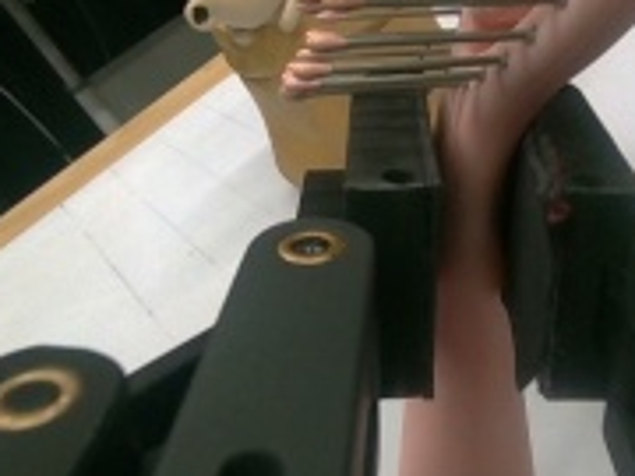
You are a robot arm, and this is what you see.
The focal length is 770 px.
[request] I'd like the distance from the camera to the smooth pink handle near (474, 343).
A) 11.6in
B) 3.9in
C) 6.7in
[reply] B)
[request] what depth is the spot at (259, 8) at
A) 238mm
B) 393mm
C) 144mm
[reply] A)
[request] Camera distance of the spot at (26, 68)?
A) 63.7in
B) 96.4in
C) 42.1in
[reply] A)
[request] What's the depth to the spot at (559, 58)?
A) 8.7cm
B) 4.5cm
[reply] A)
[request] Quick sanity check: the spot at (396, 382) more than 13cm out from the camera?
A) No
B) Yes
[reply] A)
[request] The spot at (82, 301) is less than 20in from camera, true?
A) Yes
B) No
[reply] A)
